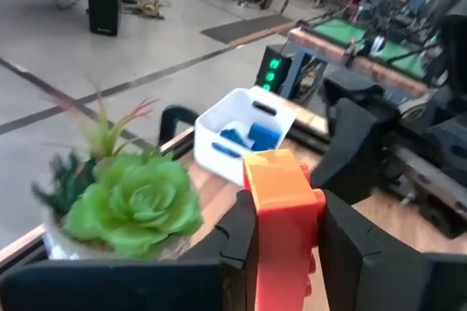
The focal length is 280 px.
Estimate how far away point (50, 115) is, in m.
1.784
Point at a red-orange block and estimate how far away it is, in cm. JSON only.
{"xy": [290, 203], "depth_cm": 8.9}
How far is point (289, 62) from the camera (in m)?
2.348
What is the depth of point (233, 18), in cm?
473.3
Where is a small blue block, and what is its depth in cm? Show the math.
Pixel: (264, 136)
Edge pixels: (249, 133), (276, 144)
Apparent span = sqrt((276 - 249)**2 + (144 - 133)**2) = 29 px
Physical span ~ 6.2 cm
Depth = focal length * physical span / apparent span = 280 * 6.2 / 29 = 59.9 cm
